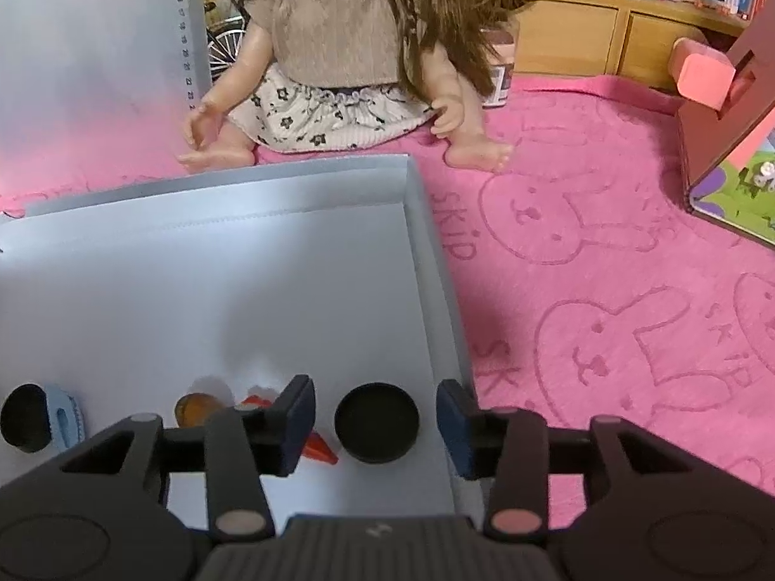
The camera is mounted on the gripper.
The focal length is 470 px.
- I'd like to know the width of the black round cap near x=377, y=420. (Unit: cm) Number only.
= 3.3
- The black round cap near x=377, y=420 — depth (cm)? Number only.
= 18.1
